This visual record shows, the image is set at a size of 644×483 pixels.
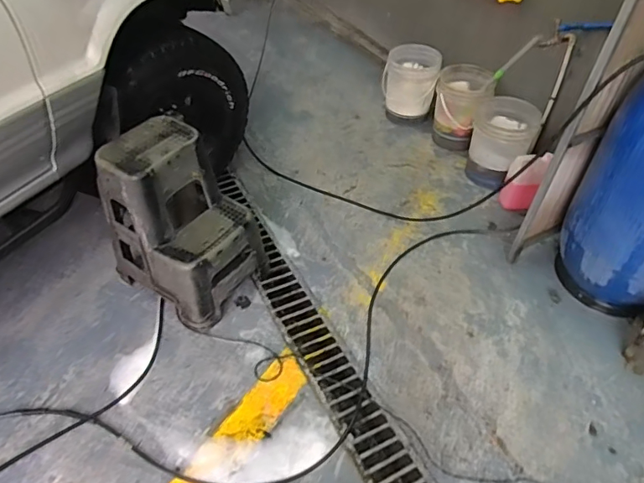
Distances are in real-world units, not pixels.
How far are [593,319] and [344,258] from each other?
1086 mm

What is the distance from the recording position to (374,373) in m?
1.835

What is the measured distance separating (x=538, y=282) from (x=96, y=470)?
1857 millimetres

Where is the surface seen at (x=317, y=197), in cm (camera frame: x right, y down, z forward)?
(-2.4, -23.3, 256.1)

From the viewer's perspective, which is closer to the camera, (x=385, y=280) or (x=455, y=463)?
(x=455, y=463)

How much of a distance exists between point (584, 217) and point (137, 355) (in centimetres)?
177.5

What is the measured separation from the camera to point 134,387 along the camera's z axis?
1732 mm

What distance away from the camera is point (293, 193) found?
2586mm

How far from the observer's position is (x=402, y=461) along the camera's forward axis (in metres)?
1.640

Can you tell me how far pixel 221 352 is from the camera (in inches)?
73.07

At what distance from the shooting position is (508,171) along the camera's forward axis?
93.71 inches

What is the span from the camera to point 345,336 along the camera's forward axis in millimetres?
1958

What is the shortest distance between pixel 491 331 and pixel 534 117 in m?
1.195

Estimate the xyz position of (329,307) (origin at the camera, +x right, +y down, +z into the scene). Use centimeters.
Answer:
(3.4, 28.0, 205.9)

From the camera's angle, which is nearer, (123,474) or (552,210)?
(123,474)

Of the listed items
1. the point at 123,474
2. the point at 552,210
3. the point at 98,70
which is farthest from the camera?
the point at 552,210

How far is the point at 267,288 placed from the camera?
211.5cm

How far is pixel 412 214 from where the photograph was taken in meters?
2.435

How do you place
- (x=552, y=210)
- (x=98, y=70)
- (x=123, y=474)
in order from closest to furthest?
(x=123, y=474) < (x=98, y=70) < (x=552, y=210)

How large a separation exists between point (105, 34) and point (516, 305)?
6.255 ft

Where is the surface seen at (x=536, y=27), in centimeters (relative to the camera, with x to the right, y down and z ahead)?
(108.0, -108.0, 243.5)

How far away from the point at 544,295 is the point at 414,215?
704 millimetres

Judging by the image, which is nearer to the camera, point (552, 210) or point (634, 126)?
point (634, 126)
